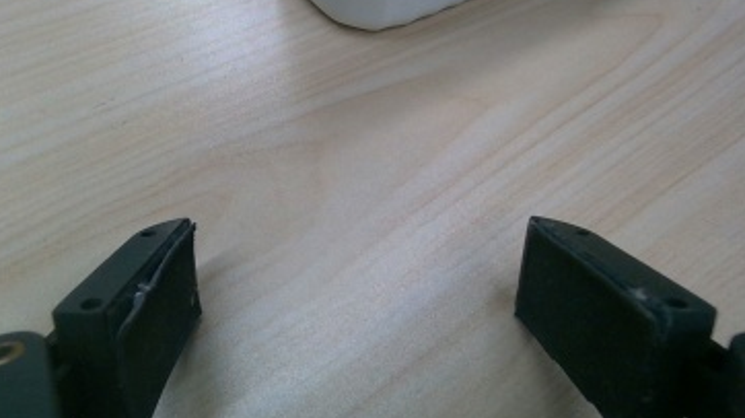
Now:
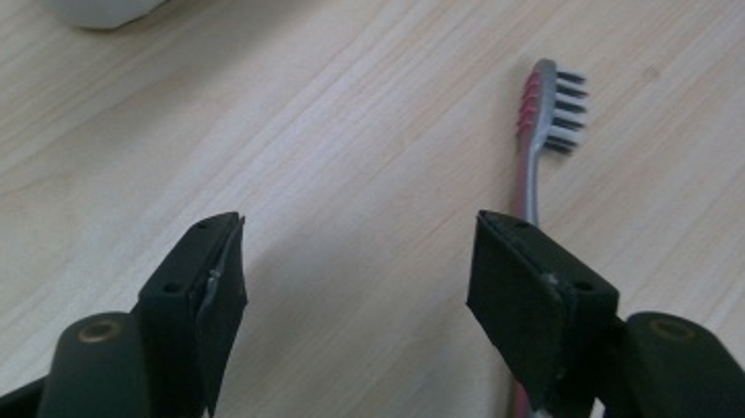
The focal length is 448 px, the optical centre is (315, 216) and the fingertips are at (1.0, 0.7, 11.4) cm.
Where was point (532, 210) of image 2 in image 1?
out of view
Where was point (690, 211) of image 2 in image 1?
out of view
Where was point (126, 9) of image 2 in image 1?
[400, 13]
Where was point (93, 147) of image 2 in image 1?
[347, 123]
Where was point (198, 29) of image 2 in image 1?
[455, 43]
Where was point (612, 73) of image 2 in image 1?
out of view
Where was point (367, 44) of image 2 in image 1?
[631, 72]
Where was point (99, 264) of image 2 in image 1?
[345, 233]
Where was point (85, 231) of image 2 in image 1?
[332, 198]
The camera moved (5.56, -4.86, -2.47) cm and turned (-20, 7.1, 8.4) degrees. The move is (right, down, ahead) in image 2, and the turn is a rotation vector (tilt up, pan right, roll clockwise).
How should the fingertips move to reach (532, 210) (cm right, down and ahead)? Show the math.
Match in image 1: out of view, so can't triangulate
Depth: about 14.1 cm
Right of the camera = (x - centre x) * depth / focal length = (532 - 315) * 14.1 / 448 = 6.8 cm
Down from the camera = (y - centre y) * depth / focal length = (210 - 216) * 14.1 / 448 = -0.2 cm
From the fingertips = (right, down, depth) - fingertips = (6.8, -0.2, 14.1) - (1.0, 0.7, 11.4) = (5.8, -0.9, 2.7) cm
Between the fingers? no
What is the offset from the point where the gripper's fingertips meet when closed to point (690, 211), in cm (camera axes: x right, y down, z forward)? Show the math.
Match in image 1: out of view, so can't triangulate
Depth: about 15.0 cm
Right of the camera = (x - centre x) * depth / focal length = (690 - 315) * 15.0 / 448 = 12.6 cm
Down from the camera = (y - centre y) * depth / focal length = (211 - 216) * 15.0 / 448 = -0.2 cm
From the fingertips = (right, down, depth) - fingertips = (12.6, -0.2, 15.0) - (1.0, 0.7, 11.4) = (11.6, -0.9, 3.6) cm
Between the fingers? no
